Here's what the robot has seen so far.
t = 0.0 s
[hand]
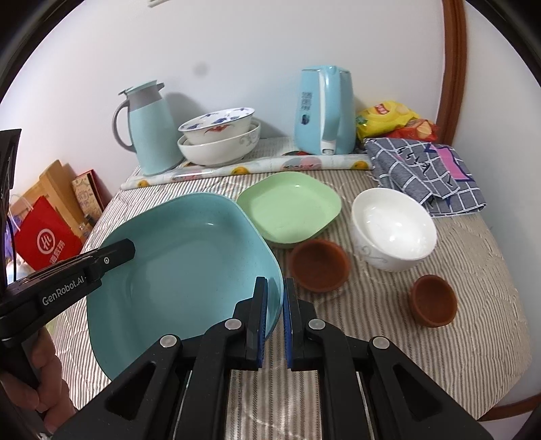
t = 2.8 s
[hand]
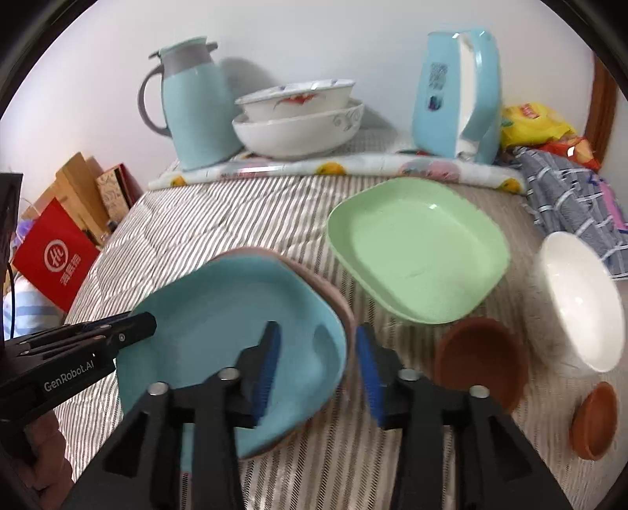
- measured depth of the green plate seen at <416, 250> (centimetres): 20.7
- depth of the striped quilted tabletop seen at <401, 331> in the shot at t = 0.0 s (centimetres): 18.9
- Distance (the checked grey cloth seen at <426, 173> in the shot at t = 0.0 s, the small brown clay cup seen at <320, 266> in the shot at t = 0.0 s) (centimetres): 30.8
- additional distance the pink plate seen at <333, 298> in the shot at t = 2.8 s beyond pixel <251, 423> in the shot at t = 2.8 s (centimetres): 8.7
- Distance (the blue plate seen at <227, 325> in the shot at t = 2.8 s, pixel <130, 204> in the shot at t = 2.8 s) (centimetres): 70.7
